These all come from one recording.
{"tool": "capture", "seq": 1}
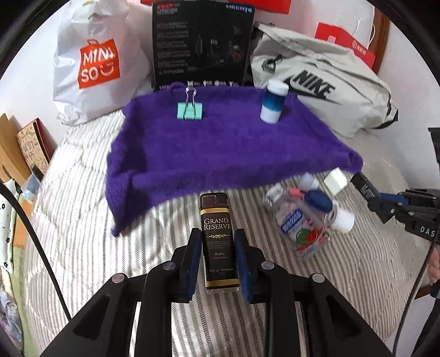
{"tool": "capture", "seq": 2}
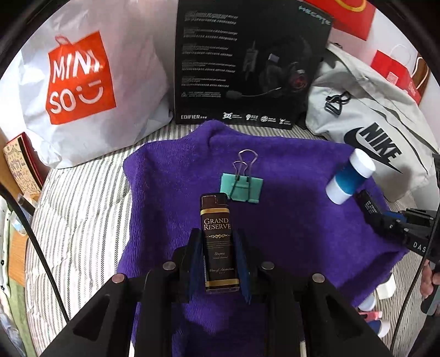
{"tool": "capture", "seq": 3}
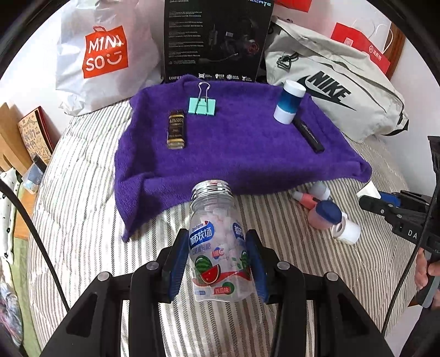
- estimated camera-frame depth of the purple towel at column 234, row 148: 21.4 cm
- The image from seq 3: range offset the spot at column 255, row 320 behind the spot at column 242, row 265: 3.3 cm
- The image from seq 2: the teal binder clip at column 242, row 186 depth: 16.5 cm
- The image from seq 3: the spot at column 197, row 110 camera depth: 24.1 cm
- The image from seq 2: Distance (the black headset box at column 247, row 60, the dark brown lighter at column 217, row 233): 20.6 cm
